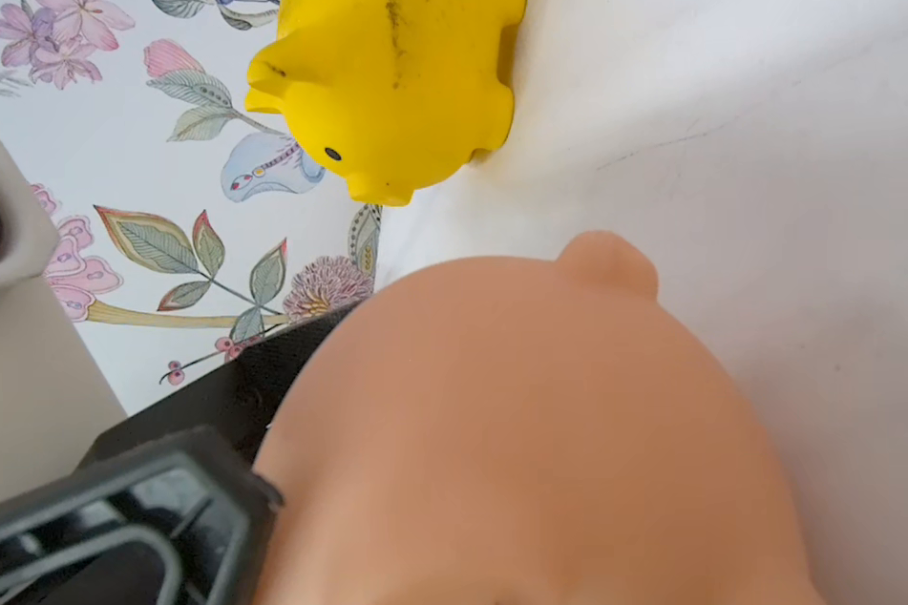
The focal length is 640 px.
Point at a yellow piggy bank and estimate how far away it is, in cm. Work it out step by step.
Location: (390, 95)
Edges: (279, 13), (513, 106)
Size in pixels = sqrt((513 - 279)^2 + (106 - 13)^2) = 252 px
Physical size ≈ 9.8 cm
Depth = focal length * physical size / size in pixels = 640 * 9.8 / 252 = 24.9 cm
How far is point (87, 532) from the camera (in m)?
0.084
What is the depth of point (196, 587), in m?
0.082
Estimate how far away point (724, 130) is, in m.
0.152
